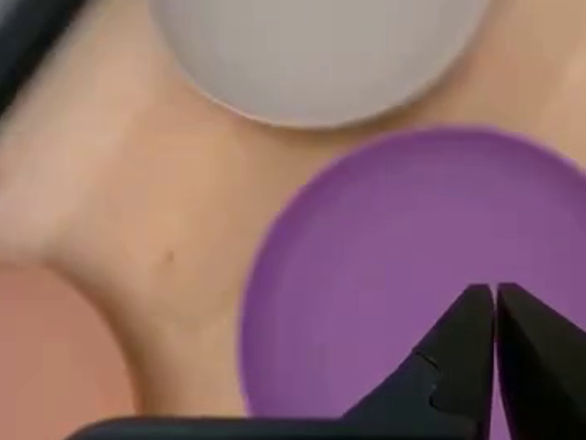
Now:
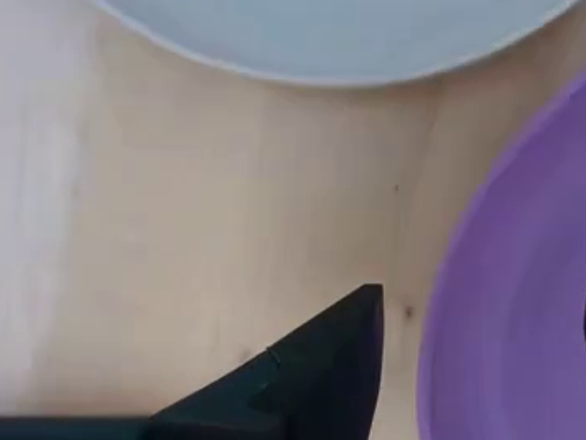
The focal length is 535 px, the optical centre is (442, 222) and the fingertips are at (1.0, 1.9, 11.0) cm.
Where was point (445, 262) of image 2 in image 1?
[267, 236]
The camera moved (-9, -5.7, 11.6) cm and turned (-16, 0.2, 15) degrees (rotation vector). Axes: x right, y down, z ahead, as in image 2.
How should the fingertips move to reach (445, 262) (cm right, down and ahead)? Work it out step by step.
Same point in image 1: (267, 236)
Lens distortion: small
Corrected for the turn = (267, 236) rotated by (16, -0.2, -15) degrees = (251, 132)
Parallax in x = 251 - 445 = -194 px
Pixels from centre = 251 - 442 = -191 px
Depth = (focal length × move right - pixels from centre × move ahead) / parallax = (535 × (-9) - (-191) × 11.6) / (-194) = (-4815 - (-2215.6)) / (-194) = -2599.4 / (-194) = 13.4 cm
Right of the camera = (x - centre x) × depth / focal length = (445 - 442) × 13.4 / 535 = 0.1 cm
Down from the camera = (y - centre y) × depth / focal length = (262 - 222) × 13.4 / 535 = 1.0 cm
Offset = (right, down, depth) - fingertips = (0.1, 1.0, 13.4) - (1.0, 1.9, 11.0) = (-0.9, -0.9, 2.4) cm
Between the fingers? no
